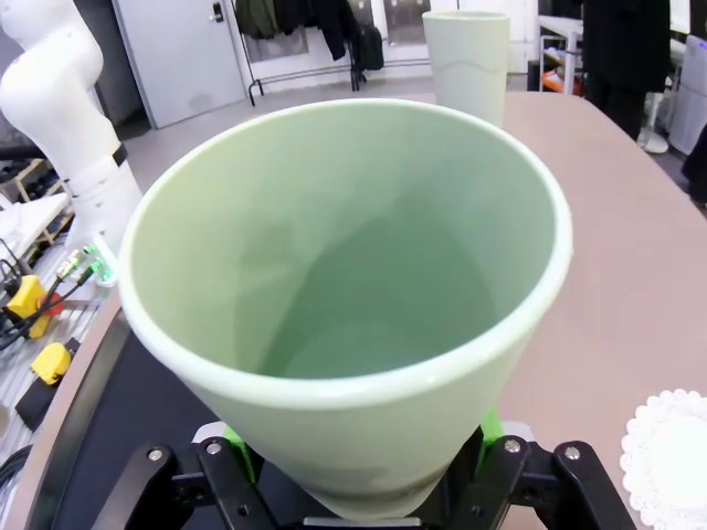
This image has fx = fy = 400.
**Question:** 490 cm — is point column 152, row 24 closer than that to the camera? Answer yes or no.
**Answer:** yes

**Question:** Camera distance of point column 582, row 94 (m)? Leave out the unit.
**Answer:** 2.175

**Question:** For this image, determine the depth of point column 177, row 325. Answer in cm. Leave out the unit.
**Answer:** 8.3

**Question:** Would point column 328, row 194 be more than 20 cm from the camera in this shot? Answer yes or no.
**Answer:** no

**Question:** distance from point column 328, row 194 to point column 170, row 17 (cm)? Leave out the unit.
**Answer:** 419.9

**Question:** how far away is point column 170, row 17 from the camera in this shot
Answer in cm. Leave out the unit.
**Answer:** 299.0

